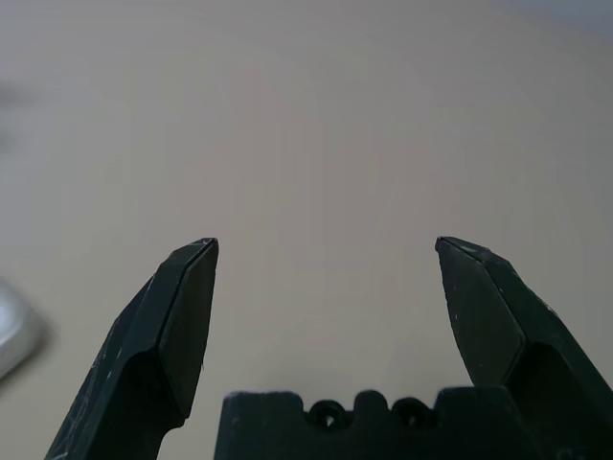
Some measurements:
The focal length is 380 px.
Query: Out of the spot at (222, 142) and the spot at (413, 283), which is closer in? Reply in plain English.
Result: Checking the spot at (222, 142) against the spot at (413, 283), the one with less depth is the spot at (413, 283).
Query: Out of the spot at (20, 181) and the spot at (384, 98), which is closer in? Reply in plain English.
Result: Checking the spot at (20, 181) against the spot at (384, 98), the one with less depth is the spot at (20, 181).
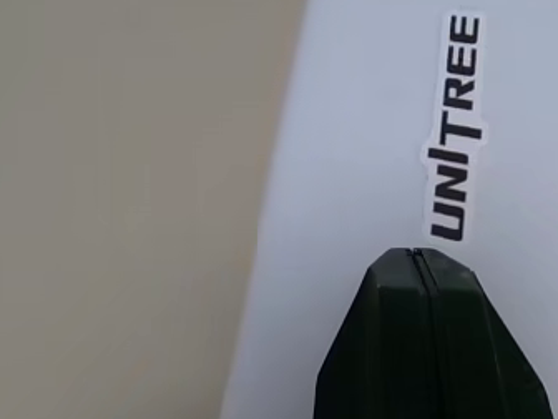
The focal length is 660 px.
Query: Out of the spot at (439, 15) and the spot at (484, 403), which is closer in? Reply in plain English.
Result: Checking the spot at (439, 15) against the spot at (484, 403), the one with less depth is the spot at (484, 403).
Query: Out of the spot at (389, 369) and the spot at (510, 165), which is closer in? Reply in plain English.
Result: Checking the spot at (389, 369) against the spot at (510, 165), the one with less depth is the spot at (389, 369).
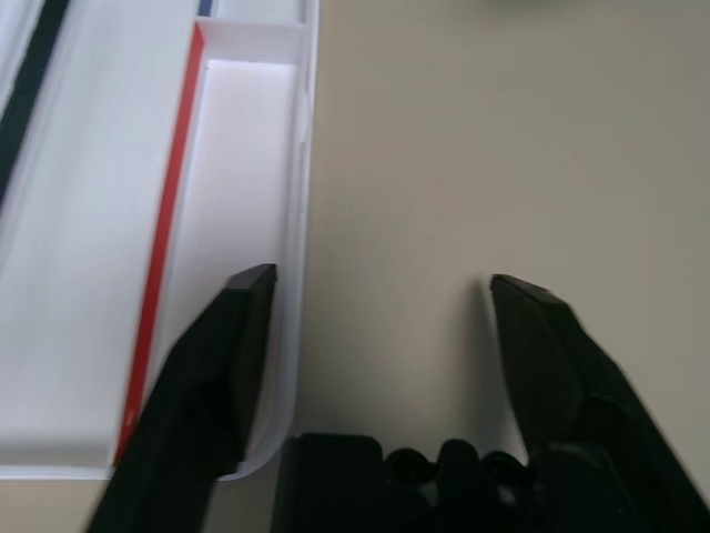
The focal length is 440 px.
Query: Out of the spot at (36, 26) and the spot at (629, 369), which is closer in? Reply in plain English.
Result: Checking the spot at (36, 26) against the spot at (629, 369), the one with less depth is the spot at (629, 369).
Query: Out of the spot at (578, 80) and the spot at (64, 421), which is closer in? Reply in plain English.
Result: Checking the spot at (578, 80) against the spot at (64, 421), the one with less depth is the spot at (64, 421).
